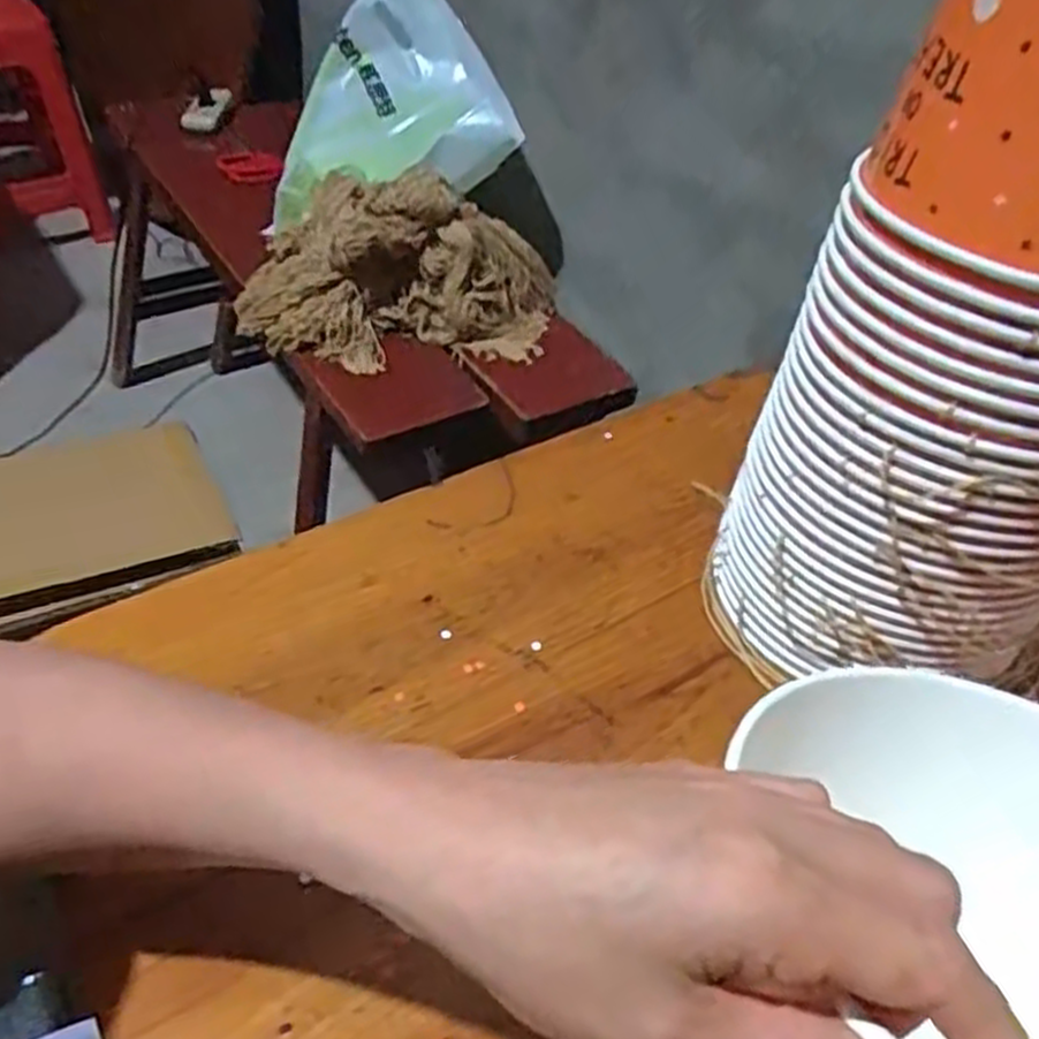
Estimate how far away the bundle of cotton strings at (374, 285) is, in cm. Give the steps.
Edges: (233, 301), (554, 285)
Actual size ≈ 37.2 cm
Size in pixels = √((554 − 233)² + (301 − 285)²) = 321 px
Focal length ≈ 890 px
Depth = focal length × actual size / size in pixels = 890 × 37.2 / 321 = 103.1 cm
